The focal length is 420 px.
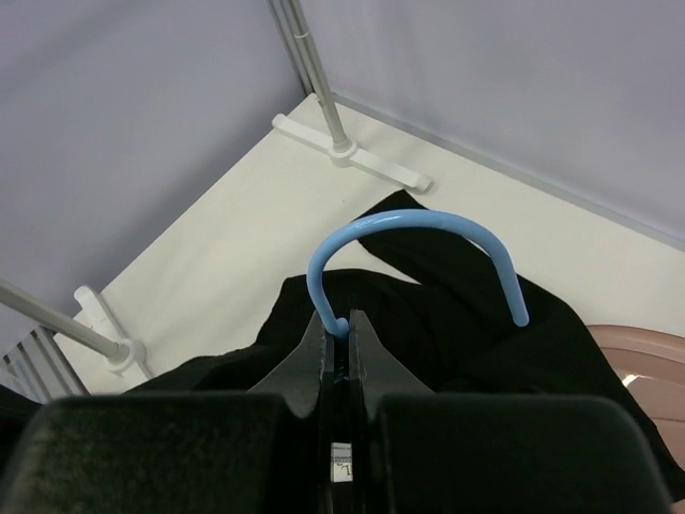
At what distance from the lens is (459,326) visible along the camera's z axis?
21.33 inches

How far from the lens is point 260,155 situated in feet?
2.781

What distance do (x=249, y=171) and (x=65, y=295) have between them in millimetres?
414

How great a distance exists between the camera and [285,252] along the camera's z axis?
71.4 cm

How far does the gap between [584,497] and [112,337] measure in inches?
30.63

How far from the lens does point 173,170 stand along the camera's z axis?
80.8cm

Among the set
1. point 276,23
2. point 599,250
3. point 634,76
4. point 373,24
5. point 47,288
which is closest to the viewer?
point 634,76

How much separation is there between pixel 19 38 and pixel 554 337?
2.489 ft

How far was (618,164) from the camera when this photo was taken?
0.554 m

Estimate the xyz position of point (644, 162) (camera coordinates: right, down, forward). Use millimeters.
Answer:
(378, -126, 526)

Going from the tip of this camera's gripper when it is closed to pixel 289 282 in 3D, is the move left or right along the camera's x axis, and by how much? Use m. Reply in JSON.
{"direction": "left", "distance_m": 0.084}

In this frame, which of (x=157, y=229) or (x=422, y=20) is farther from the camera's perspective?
(x=157, y=229)

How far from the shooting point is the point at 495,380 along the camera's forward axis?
44.0cm

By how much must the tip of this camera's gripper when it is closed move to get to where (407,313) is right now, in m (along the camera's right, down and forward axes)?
(0.083, 0.050, 0.416)

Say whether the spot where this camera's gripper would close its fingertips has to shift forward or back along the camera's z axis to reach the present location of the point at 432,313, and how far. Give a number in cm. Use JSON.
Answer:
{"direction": "forward", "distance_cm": 41.3}

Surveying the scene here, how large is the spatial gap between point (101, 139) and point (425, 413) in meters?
0.796

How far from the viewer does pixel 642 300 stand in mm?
540

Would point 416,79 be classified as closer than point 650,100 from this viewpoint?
No

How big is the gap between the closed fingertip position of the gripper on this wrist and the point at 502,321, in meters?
0.417

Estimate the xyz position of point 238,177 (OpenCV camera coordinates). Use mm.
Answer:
(-216, -168, 833)

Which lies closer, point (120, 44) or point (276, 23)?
point (120, 44)

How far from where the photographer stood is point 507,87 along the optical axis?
0.581 meters

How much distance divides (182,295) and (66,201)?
243 mm

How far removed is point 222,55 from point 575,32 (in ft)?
1.897

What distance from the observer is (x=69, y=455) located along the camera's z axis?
3.1cm

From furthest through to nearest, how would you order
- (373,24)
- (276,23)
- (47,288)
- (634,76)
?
(276,23)
(47,288)
(373,24)
(634,76)

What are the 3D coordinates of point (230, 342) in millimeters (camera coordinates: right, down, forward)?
(-181, 125, 653)
